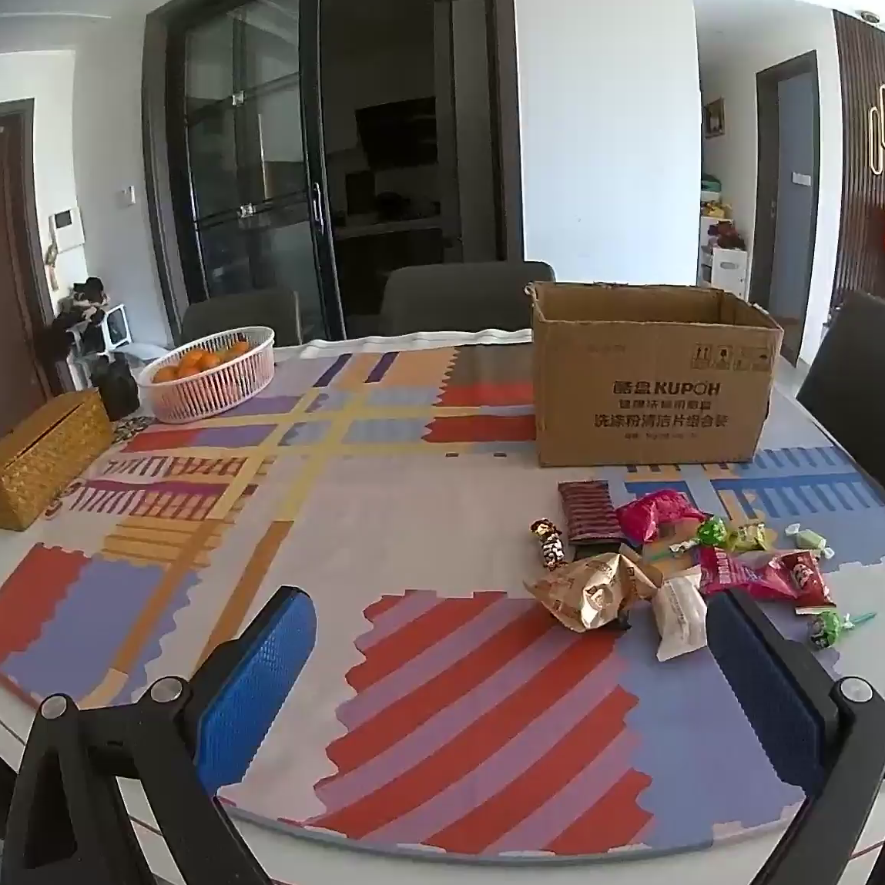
Q1. Claim one: the brown cardboard box at column 641, row 375 is bigger than the gold wrapper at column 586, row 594. Claim two: the gold wrapper is bigger than the brown cardboard box at column 641, row 375. Which claim is true, claim one or claim two?
A1. claim one

Q2. With pixel x increasing to the right, is the image centre's x minus the white oblong snack packet at column 680, row 611's x-coordinate negative or positive?
A2. negative

